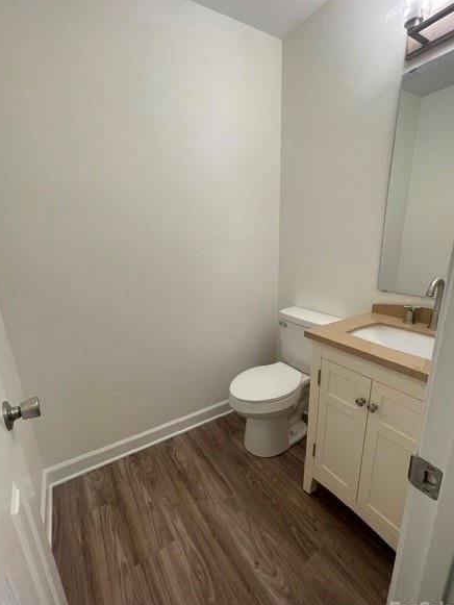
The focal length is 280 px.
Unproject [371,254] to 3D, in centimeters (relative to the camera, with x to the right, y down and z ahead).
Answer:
(77, -25, 154)

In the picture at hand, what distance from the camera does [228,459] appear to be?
65.5 inches

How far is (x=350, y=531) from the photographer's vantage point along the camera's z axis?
4.11ft

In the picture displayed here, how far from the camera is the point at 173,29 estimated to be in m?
1.46

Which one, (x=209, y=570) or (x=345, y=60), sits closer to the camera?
(x=209, y=570)

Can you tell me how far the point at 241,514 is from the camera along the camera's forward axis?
1.33m

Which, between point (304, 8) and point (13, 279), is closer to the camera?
point (13, 279)

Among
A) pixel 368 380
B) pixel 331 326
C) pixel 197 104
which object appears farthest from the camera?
pixel 197 104

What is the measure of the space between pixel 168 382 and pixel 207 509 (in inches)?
28.9

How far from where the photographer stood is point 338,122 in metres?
1.58

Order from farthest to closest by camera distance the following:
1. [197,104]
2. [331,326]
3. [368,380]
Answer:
[197,104] > [331,326] > [368,380]

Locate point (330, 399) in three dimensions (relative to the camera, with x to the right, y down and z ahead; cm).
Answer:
(46, 43, 124)

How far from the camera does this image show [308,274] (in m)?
1.90

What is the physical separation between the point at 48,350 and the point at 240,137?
163 centimetres

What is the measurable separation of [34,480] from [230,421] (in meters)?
1.20

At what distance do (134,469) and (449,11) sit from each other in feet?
8.22

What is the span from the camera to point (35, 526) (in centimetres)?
70

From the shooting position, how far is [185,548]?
119cm

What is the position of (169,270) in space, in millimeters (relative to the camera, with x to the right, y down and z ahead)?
(-346, -187, 1671)

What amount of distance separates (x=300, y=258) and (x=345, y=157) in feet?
2.05

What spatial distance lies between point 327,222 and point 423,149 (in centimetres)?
54

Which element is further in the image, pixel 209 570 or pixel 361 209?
pixel 361 209

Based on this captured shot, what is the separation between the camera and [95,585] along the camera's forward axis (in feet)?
3.47
